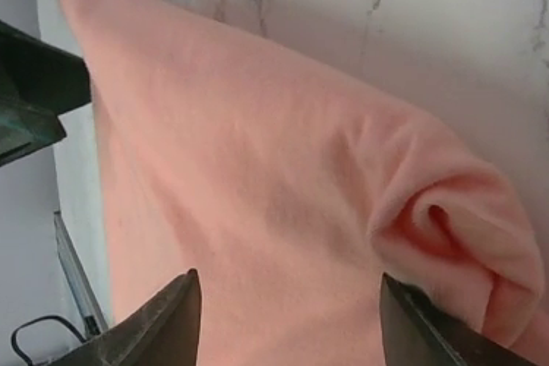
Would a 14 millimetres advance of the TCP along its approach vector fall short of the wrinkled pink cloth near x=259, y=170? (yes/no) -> Yes.
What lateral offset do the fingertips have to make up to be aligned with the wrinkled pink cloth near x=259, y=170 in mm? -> 9 millimetres to the left.
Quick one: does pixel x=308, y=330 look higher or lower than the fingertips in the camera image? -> Lower.
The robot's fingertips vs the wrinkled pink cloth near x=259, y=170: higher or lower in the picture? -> Lower.
